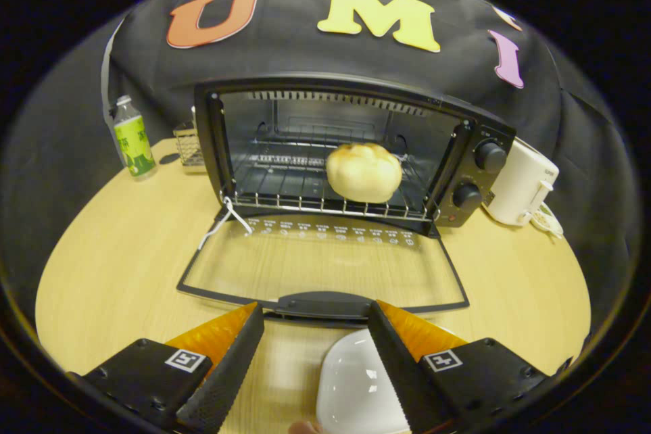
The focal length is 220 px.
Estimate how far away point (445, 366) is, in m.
0.057
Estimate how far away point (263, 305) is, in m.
0.150
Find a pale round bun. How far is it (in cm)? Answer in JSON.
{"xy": [364, 172], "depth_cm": 18.3}
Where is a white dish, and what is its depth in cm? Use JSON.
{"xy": [356, 387], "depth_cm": 13.2}
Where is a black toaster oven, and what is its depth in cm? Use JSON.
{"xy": [474, 133], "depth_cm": 15.5}
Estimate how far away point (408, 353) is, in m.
0.079
